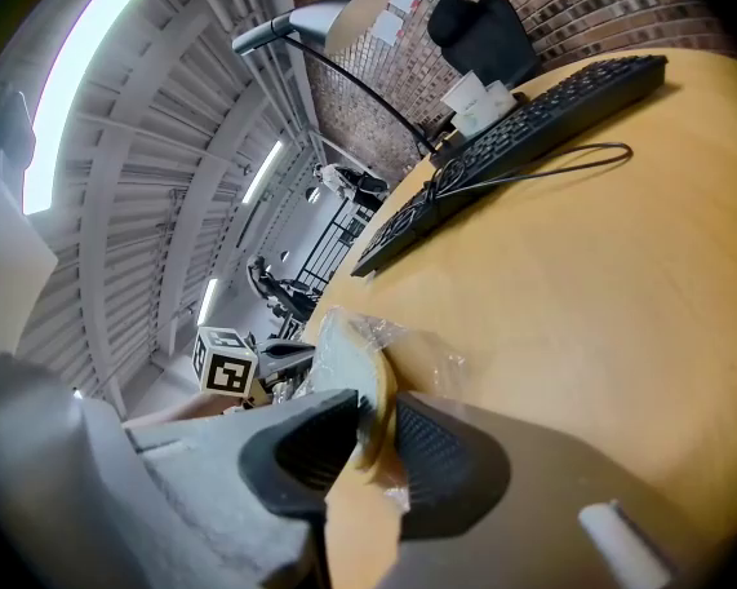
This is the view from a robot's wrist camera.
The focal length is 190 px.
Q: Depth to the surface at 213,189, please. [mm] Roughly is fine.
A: about 2206 millimeters
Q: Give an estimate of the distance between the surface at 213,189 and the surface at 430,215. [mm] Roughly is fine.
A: about 3388 millimeters
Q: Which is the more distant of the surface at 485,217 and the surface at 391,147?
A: the surface at 391,147
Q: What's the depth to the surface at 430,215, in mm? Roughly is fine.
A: about 192 millimeters
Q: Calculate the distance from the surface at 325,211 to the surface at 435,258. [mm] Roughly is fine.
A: about 4887 millimeters
